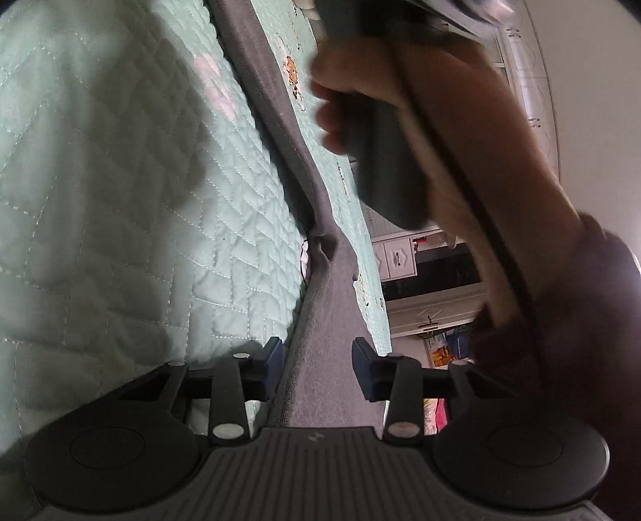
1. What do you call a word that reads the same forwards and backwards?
A palindrome
2. What's the range from the camera to point column 118, row 462? Use a full sentence.
The distance from the camera to point column 118, row 462 is 1.7 inches.
3. Looking at this photo, what's the depth of the mint quilted bed at pixel column 120, row 200? Use a full sentence.
From where the picture was taken, the mint quilted bed at pixel column 120, row 200 is about 3.2 inches away.
4. How far back from the lens is point column 300, row 310? Use a full sentence.
In camera coordinates, point column 300, row 310 has a depth of 9.7 inches.
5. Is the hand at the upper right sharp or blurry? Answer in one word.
Blurry
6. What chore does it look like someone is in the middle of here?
Handling fabric on a bed
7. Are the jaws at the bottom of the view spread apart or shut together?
The jaws are open, with a wide gap between them.
